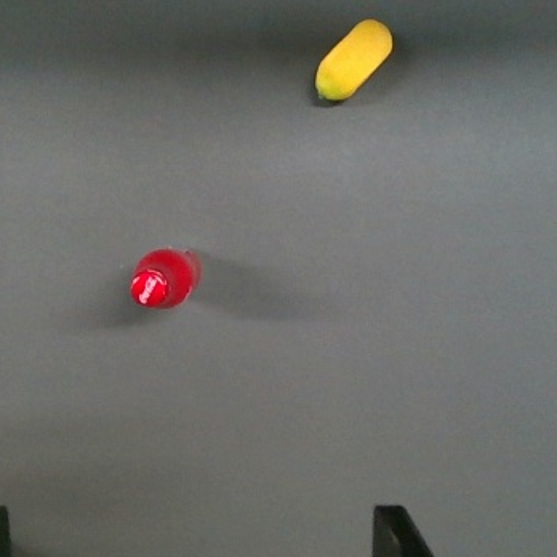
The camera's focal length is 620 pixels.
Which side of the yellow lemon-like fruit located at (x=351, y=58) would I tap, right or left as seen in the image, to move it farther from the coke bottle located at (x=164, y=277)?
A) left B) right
A
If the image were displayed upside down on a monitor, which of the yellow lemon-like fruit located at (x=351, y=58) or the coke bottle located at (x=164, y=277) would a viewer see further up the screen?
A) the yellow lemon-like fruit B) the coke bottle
B
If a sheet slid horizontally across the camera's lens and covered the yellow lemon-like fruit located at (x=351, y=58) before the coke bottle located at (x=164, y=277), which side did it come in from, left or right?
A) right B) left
A
